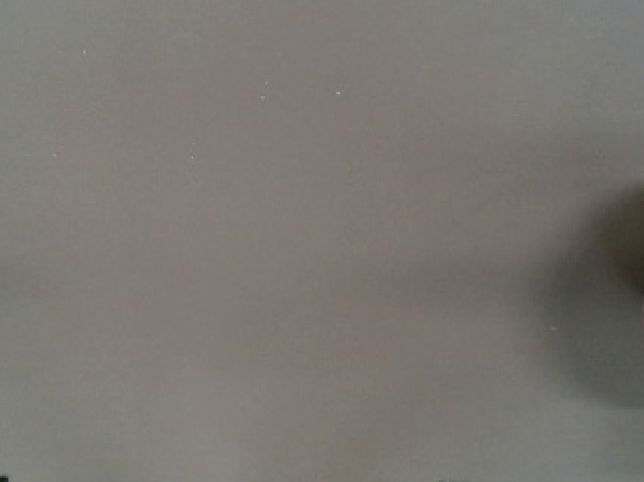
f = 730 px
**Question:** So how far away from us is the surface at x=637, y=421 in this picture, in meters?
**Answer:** 0.636 m

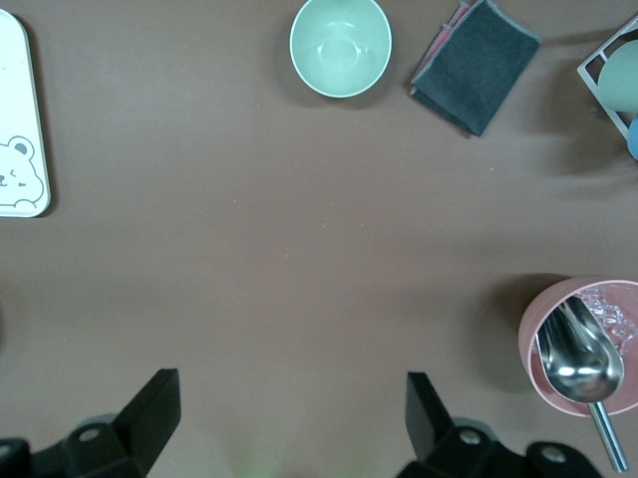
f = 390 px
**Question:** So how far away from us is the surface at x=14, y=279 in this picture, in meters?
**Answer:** 0.575 m

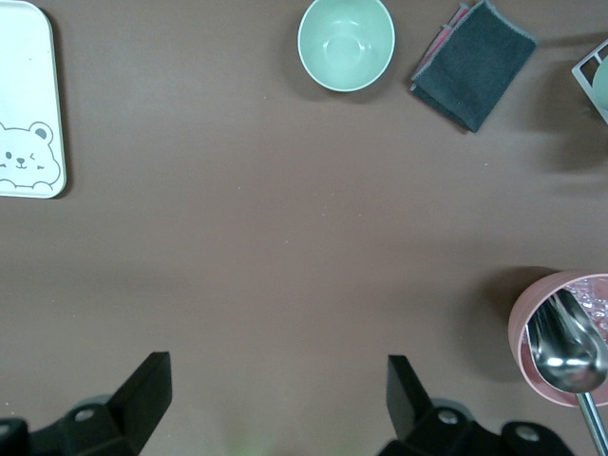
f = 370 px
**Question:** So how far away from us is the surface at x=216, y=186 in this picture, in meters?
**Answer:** 0.548 m

